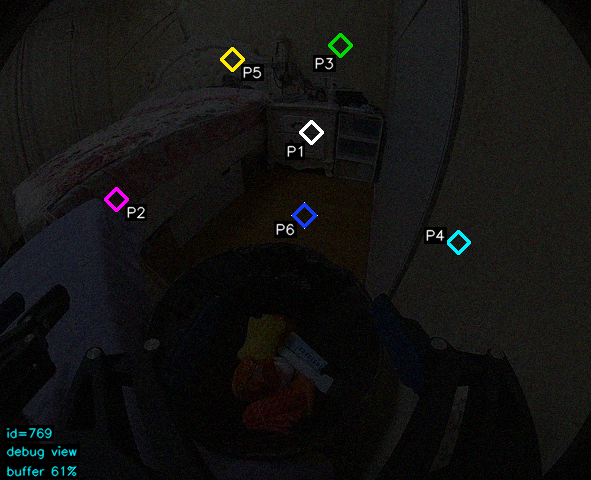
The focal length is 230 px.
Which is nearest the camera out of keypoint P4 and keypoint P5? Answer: keypoint P4
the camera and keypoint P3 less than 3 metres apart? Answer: yes
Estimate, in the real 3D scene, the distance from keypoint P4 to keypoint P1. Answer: 1.54 metres
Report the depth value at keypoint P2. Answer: 0.62 metres
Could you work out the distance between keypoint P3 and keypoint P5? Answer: 0.97 metres
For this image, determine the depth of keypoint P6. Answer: 1.34 metres
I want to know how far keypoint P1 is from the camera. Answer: 1.52 metres
